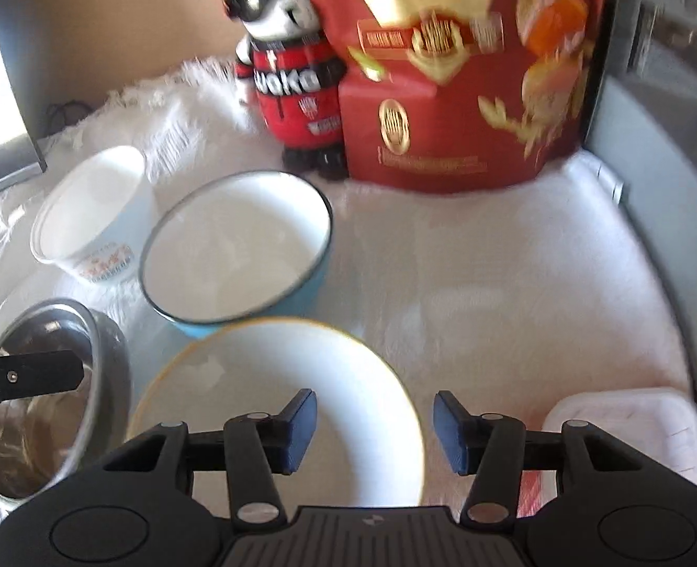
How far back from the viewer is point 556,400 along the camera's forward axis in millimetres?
216

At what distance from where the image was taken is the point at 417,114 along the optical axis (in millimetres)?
284

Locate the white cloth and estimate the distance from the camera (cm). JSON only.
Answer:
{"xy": [499, 292], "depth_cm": 27.3}

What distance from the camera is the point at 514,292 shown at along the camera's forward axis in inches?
10.68

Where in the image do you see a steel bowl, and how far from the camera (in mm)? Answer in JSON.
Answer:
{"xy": [51, 403], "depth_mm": 251}

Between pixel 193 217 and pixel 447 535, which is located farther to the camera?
pixel 193 217

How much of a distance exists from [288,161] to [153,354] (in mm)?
235

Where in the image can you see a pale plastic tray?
(629, 434)

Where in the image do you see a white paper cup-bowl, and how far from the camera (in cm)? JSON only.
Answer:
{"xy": [91, 215], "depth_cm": 36.9}

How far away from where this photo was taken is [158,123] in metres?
0.403

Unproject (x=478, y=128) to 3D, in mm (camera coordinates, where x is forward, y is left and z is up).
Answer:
(289, -104, 128)

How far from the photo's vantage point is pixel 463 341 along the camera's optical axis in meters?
0.253

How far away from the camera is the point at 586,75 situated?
282 mm

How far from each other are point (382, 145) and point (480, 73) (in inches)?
4.21

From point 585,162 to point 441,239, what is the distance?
179 millimetres

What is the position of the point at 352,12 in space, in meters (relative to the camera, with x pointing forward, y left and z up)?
(0.234, 0.001, 0.196)

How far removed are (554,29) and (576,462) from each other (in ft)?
1.075

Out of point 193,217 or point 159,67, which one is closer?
point 193,217

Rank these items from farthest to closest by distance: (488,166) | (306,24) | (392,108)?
(488,166) > (392,108) > (306,24)

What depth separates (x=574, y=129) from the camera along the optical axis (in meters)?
0.330

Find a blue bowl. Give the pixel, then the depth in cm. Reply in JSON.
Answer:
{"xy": [238, 252], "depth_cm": 30.2}

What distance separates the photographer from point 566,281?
0.269 m
